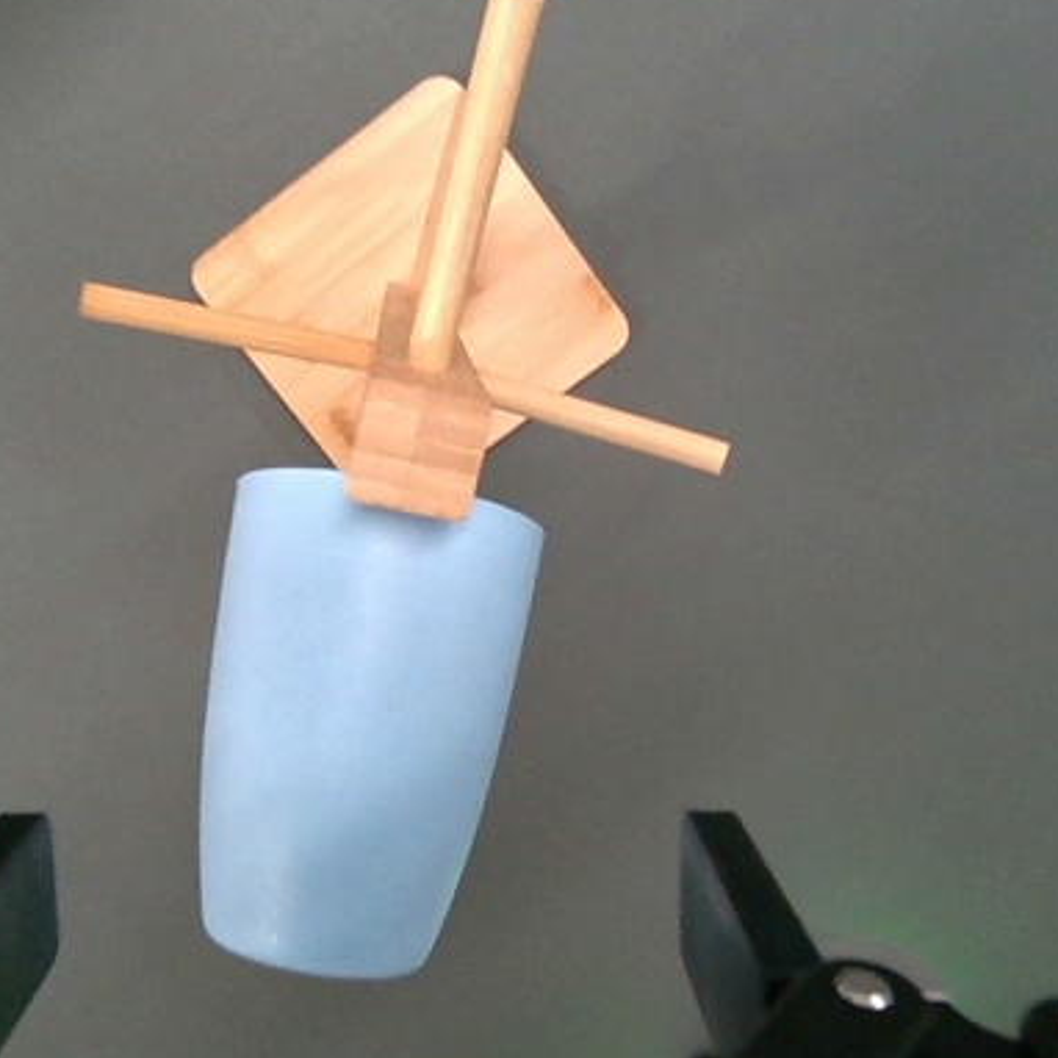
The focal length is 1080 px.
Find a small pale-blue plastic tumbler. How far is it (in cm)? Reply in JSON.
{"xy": [369, 632], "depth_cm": 22.6}
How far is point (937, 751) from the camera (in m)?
0.595
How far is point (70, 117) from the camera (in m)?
0.516
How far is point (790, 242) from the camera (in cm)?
53.4
